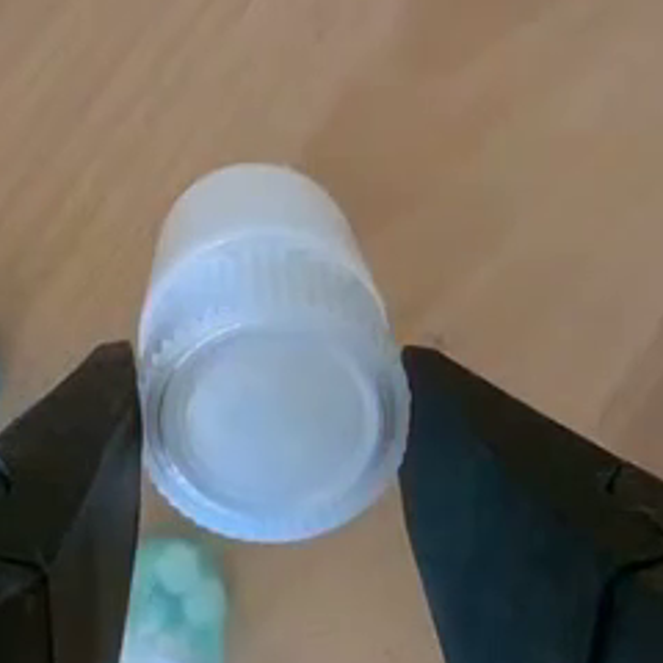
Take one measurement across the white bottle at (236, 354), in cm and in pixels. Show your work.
True size ≈ 2.8 cm
Opposite edges: (142, 360), (396, 346)
Size in the image = √((396 - 142)² + (360 - 346)²) = 254 px
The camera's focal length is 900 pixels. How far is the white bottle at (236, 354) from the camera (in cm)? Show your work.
Depth = focal length · true size / size in the image = 900 · 2.8 / 254 = 9.9 cm
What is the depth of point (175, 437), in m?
0.097
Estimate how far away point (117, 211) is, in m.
0.187
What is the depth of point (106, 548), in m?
0.078
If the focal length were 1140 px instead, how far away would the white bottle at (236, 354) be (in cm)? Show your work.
Depth = focal length · true size / size in the image = 1140 · 2.8 / 254 = 12.6 cm
